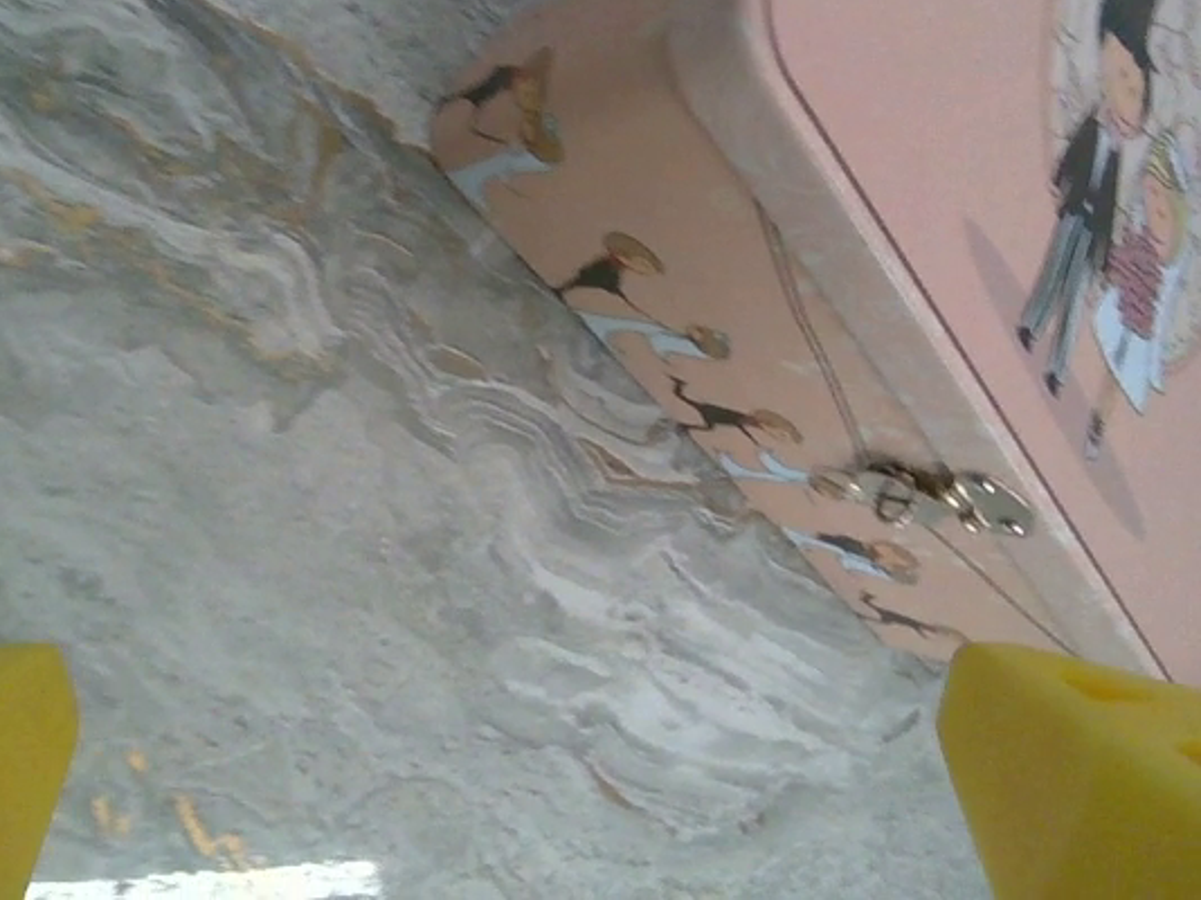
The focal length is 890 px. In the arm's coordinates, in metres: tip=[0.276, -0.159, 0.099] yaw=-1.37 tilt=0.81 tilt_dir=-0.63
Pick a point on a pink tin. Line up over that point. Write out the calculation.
Pink tin: at (833, 118)
Going straight down, the gripper lands at: (219, 575)
Offset right in the image ≈ 0.060 m
Offset up in the image ≈ 0.074 m
Image right, in the arm's axes = (cos(yaw), sin(yaw)) = (cos(-1.37), sin(-1.37)) = (0.199, -0.980)
Image up, in the arm's axes = (-sin(yaw), cos(yaw)) = (0.980, 0.199)
Move = offset right · image right + offset up · image up = 0.060 · (0.199, -0.980) + 0.074 · (0.980, 0.199) = (0.084, -0.044) m
Goal = tip + move = (0.276, -0.159) + (0.084, -0.044) = (0.360, -0.203) m
Distance to move = √(0.084² + (-0.044)²) = 0.095 m
Lined up to begin with (within 0.02 m)? 0.095 ≥ 0.02, so no
